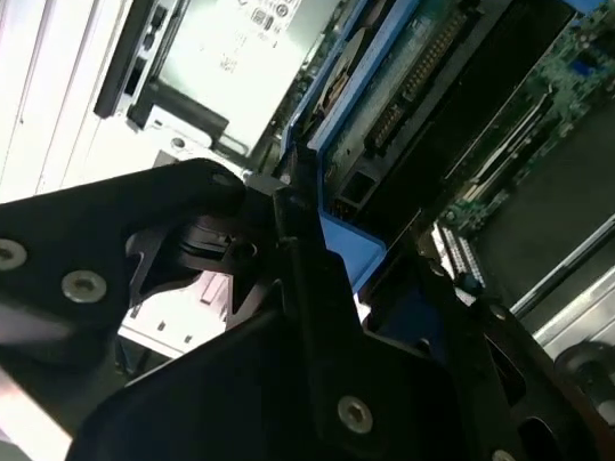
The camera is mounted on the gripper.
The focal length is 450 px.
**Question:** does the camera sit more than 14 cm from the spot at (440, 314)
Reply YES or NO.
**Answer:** NO

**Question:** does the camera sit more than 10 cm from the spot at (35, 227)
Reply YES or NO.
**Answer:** NO

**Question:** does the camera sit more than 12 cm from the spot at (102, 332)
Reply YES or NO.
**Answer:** NO

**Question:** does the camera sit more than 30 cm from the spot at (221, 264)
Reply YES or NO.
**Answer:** NO

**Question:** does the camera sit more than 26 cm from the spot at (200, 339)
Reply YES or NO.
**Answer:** YES

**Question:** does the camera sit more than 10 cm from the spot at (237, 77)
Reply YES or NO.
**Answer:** YES

